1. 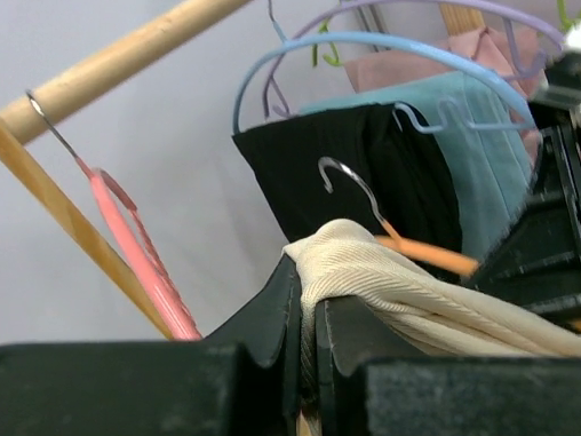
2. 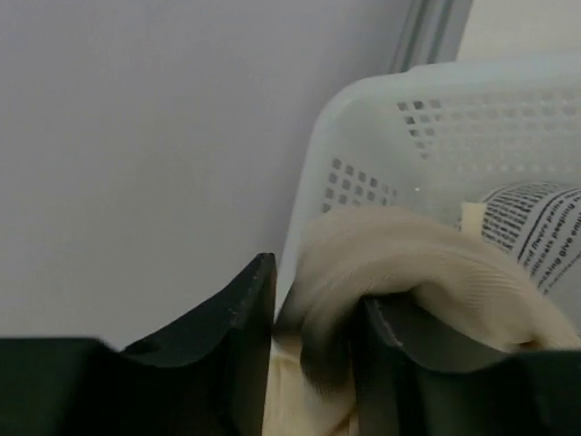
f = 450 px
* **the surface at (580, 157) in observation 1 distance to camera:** 227 millimetres
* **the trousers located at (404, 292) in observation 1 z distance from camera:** 111 millimetres
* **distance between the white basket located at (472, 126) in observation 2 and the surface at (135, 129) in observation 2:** 204 millimetres
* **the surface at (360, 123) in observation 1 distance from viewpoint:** 417 millimetres
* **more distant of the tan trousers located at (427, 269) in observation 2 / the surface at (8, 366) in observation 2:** the tan trousers located at (427, 269) in observation 2
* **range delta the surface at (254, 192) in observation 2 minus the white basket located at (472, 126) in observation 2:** 58 millimetres
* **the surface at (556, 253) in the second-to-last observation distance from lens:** 219 millimetres
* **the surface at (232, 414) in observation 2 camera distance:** 71 millimetres
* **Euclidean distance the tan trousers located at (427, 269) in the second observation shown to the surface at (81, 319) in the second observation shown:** 211 millimetres
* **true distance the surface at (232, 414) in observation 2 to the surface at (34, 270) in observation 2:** 194 millimetres
